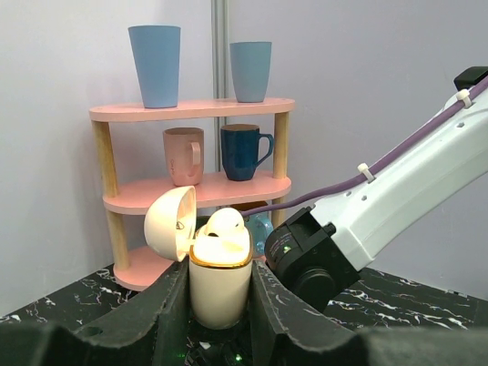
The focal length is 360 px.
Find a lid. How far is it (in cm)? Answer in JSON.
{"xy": [170, 218], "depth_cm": 11.6}
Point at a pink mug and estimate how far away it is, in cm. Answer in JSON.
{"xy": [182, 141], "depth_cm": 68.6}
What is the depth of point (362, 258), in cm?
30.6
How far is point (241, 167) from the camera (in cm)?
75.8
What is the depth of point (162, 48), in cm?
57.6
